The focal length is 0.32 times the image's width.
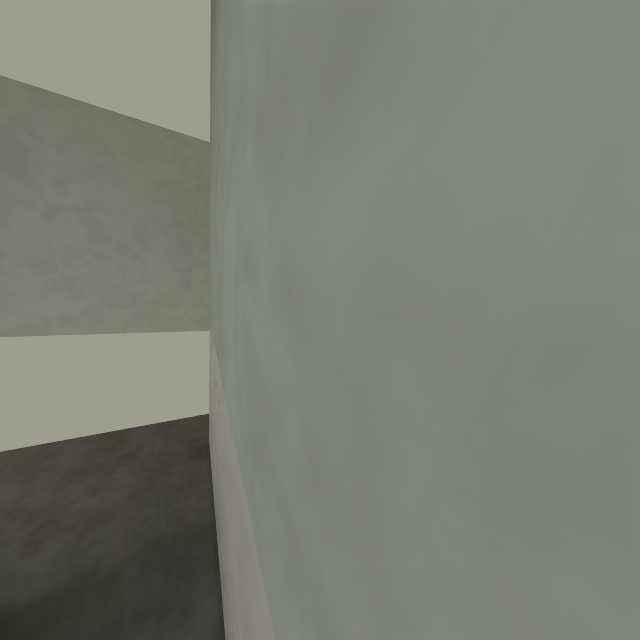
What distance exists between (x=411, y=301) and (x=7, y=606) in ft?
8.594

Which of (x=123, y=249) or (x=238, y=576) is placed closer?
(x=238, y=576)

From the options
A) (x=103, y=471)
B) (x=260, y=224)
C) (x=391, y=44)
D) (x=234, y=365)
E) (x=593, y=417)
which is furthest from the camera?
(x=103, y=471)

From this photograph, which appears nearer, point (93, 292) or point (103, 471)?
point (103, 471)

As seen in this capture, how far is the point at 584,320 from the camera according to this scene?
0.282ft

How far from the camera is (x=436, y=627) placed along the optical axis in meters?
0.140

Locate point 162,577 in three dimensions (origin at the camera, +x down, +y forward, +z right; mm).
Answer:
(1611, 1456, -985)

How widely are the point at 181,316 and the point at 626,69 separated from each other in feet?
20.286

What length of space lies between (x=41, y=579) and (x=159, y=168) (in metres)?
5.565

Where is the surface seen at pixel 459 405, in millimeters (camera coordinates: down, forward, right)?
(47, 127, 76)

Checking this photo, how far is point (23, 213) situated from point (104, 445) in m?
4.343

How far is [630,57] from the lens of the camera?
76mm

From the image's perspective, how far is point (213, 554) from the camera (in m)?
1.595

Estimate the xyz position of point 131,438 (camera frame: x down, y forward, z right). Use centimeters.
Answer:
(123.0, 241.5, -195.7)

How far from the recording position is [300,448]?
0.319 meters

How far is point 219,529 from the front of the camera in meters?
1.507

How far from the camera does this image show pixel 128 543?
5.231 feet

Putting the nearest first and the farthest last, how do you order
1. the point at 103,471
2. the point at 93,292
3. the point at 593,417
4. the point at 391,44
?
the point at 593,417, the point at 391,44, the point at 103,471, the point at 93,292

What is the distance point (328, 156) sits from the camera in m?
0.245

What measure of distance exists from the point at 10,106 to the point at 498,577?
667.6 cm

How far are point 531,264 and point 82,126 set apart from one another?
635.9 cm

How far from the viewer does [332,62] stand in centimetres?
23.6

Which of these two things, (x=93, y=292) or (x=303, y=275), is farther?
(x=93, y=292)
